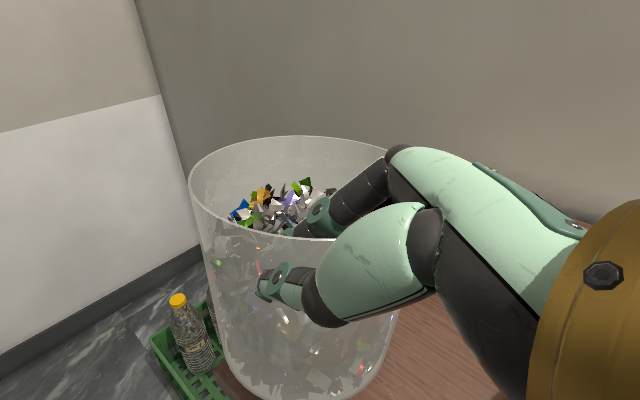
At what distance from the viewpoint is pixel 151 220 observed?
1.30m

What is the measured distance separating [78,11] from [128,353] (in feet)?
3.53

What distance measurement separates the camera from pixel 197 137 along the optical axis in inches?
43.61

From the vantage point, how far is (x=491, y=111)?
0.45 metres

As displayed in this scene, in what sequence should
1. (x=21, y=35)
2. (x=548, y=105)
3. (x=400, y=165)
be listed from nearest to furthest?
(x=400, y=165) < (x=548, y=105) < (x=21, y=35)

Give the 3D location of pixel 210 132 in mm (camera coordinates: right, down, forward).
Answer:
(-334, -206, 1030)

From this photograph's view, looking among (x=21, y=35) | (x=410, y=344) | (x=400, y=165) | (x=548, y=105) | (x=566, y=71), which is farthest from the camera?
(x=21, y=35)

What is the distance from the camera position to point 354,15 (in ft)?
1.74

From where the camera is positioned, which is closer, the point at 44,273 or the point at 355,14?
the point at 355,14

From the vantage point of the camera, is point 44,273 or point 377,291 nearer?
point 377,291

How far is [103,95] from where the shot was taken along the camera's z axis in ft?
3.40

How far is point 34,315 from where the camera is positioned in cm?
111.5

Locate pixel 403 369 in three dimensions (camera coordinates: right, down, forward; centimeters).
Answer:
(6.7, 13.6, 27.2)

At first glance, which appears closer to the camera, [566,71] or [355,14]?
[566,71]

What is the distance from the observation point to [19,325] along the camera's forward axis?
43.00 inches

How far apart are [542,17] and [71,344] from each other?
1.58m

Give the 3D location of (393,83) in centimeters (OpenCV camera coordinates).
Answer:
(11.7, -18.5, 53.5)

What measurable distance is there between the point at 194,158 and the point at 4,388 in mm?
946

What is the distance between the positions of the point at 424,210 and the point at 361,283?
0.078ft

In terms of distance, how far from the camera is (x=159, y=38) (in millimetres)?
999

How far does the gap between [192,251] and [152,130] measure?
1.840ft

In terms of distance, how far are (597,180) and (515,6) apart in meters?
0.23

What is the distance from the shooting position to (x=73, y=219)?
1.10 metres
